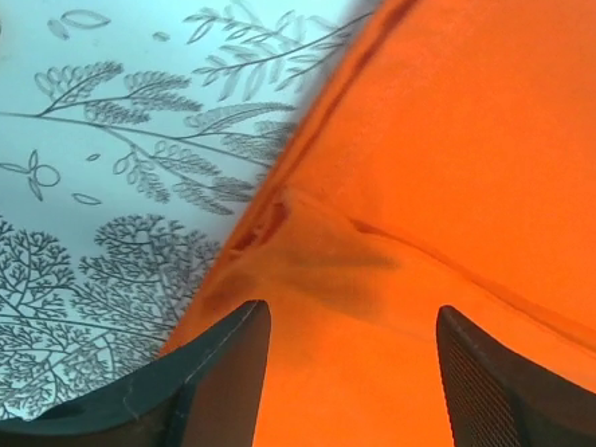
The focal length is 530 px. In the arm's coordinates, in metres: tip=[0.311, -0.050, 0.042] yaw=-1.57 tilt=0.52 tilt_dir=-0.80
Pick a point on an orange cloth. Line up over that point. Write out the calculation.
Orange cloth: pixel (514, 157)
Where the gripper would land: (319, 270)
Gap right in the image ≈ 0.070 m
Gap up in the image ≈ 0.029 m
Image right, in the arm's axes = (cos(yaw), sin(yaw)) = (cos(-1.57), sin(-1.57)) = (0.001, -1.000)
Image up, in the arm's axes = (-sin(yaw), cos(yaw)) = (1.000, 0.001)
Move = gap right · image right + gap up · image up = 0.070 · (0.001, -1.000) + 0.029 · (1.000, 0.001) = (0.029, -0.070) m
Goal = tip + move = (0.311, -0.050) + (0.029, -0.070) = (0.340, -0.120) m
Length of the move = √(0.029² + (-0.070)²) = 0.076 m
Lined up before moving (within 0.02 m)? 0.076 ≥ 0.02, so no
